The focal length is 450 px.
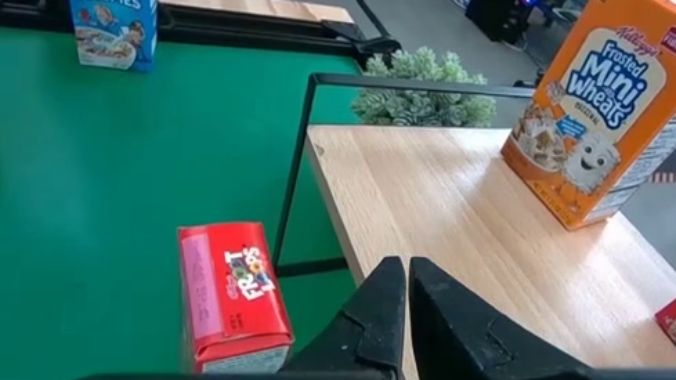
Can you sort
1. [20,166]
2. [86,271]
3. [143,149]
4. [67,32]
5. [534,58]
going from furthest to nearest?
[534,58], [67,32], [143,149], [20,166], [86,271]

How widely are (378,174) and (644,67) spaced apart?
0.469ft

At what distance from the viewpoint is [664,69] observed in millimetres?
200

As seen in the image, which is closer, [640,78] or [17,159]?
[640,78]

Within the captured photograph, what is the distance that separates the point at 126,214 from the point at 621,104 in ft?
1.185

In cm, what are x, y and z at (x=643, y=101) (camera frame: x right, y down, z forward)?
(15.0, -4.3, 21.0)

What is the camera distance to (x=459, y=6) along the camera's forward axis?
3779mm

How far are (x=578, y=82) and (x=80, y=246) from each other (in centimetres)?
35.7

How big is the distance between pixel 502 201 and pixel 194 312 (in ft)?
0.587

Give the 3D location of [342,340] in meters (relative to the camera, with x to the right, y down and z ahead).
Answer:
(0.001, 0.022, 0.066)

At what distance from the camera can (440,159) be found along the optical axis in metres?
0.279

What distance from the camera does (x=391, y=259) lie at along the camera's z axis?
0.103m

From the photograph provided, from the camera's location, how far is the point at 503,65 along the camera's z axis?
3.070 m

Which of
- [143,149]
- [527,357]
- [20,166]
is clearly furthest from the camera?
[143,149]

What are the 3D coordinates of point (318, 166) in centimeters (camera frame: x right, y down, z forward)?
(-1.0, -1.3, 25.1)

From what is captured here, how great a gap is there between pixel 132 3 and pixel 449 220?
1.392 feet

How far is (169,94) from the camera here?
0.517 metres

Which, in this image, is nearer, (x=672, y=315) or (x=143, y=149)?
(x=672, y=315)

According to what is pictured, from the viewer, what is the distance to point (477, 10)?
3.531m

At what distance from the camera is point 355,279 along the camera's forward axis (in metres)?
0.208

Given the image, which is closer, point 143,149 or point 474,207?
point 474,207

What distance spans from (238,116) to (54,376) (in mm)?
311

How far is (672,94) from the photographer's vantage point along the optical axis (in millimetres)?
198
